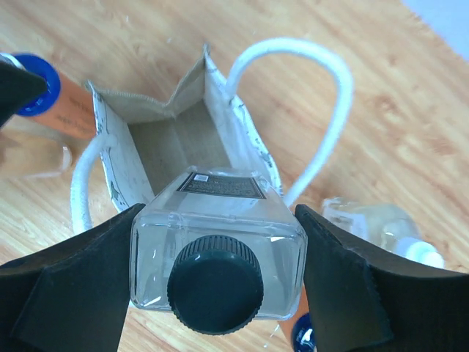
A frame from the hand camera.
1. I'm about to grab the black cap seen at (216, 253). How wide is it?
A) 0.05m B) 0.03m
B)
2. Distance, the white cap seen at (424, 254) to the black cap seen at (216, 253)?
A) 0.24m B) 0.17m
A)
